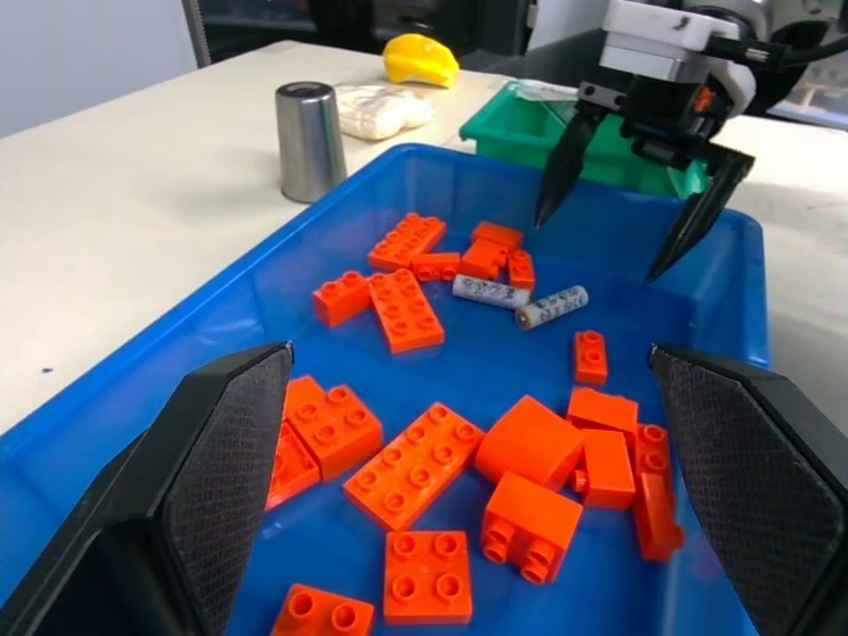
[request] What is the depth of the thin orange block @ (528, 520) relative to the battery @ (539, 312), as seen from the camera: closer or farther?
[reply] Closer.
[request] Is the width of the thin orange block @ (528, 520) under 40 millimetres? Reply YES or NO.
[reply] YES.
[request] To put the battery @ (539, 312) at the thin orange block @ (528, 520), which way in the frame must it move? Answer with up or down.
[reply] Down.
